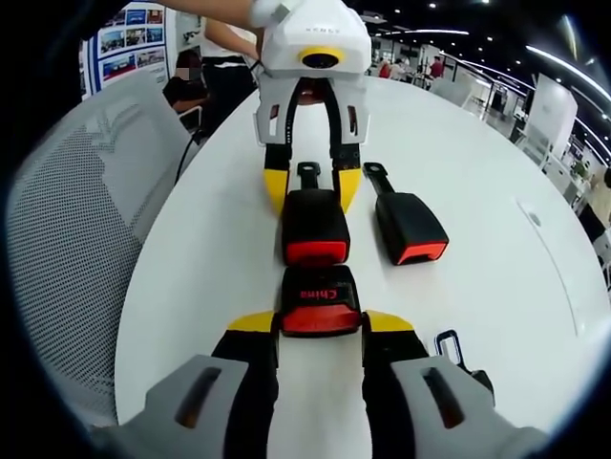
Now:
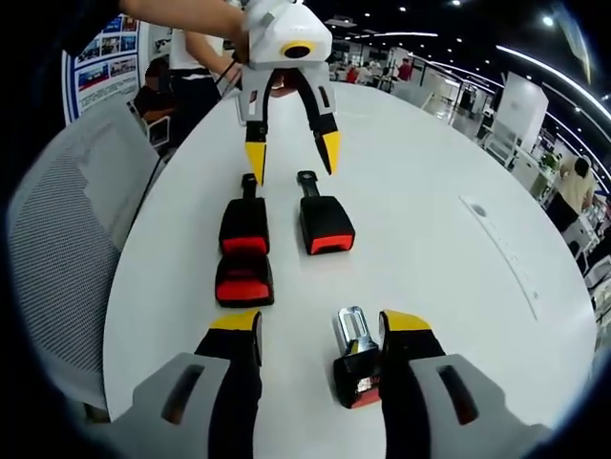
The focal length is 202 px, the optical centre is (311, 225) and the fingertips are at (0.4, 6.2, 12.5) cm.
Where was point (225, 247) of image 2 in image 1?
[291, 251]
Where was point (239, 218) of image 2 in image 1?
[306, 216]
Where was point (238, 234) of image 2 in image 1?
[309, 237]
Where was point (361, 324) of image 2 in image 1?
[455, 351]
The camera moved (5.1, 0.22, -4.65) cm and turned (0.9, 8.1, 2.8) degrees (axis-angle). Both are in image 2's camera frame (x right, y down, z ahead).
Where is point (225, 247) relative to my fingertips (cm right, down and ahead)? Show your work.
Match in image 1: (291, 251)
Lens distortion: too large to triangulate
Depth ≈ 18.6 cm
Right of the camera ≈ -8.5 cm
Down from the camera ≈ 2.1 cm
From the fingertips = (right, down, depth) - fingertips = (-8.5, 2.1, 18.6) - (0.4, 6.2, 12.5) = (-8.9, -4.1, 6.1) cm
Between the fingers? no
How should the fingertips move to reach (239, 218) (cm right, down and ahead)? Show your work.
Match in image 1: (306, 216)
Lens distortion: too large to triangulate
Depth ≈ 20.2 cm
Right of the camera ≈ -7.6 cm
Down from the camera ≈ -0.8 cm
From the fingertips = (right, down, depth) - fingertips = (-7.6, -0.8, 20.2) - (0.4, 6.2, 12.5) = (-8.0, -7.0, 7.7) cm
Between the fingers? no
